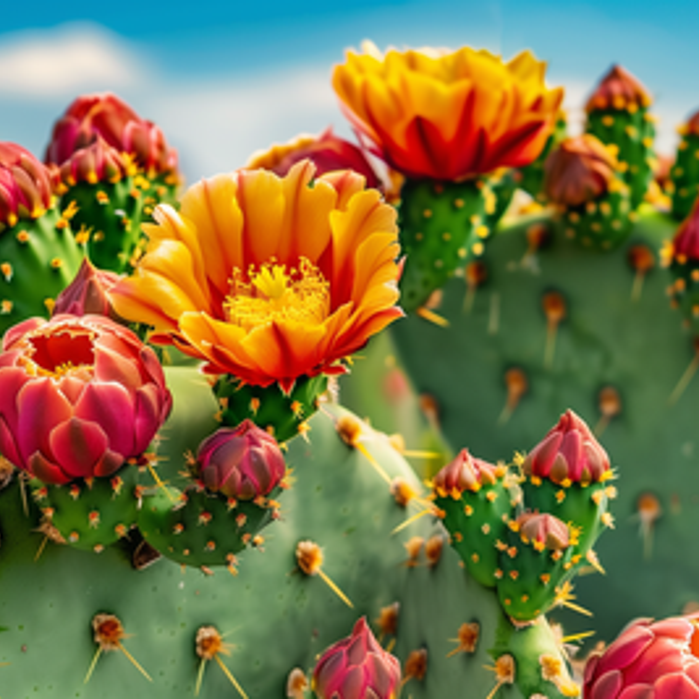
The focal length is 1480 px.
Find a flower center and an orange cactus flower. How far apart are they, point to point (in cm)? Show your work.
Flower center: at (276, 294), depth ≈ 38.7 cm
Orange cactus flower: at (268, 273), depth ≈ 39.0 cm
Difference in the image plane ≈ 0.6 cm
Depth difference = 39.0 − 38.7 = 0.3 cm
Distance = √(difference in the image plane² + depth difference²) = √(0.6² + 0.3²) = 0.7 cm
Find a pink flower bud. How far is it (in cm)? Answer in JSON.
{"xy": [74, 399], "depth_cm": 34.9}
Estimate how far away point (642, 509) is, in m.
0.578
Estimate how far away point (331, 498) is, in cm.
44.8
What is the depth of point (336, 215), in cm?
37.8
